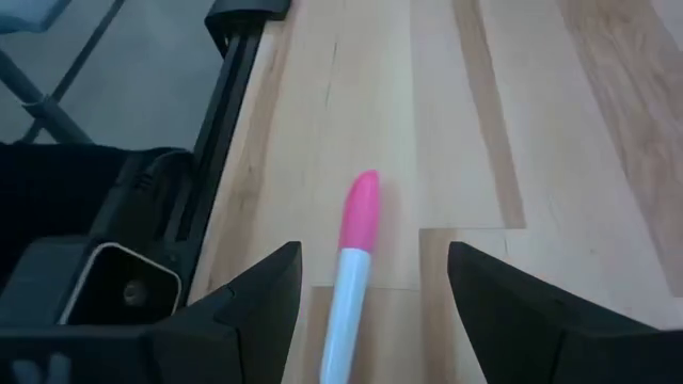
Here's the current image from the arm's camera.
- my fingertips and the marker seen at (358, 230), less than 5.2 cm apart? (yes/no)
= yes
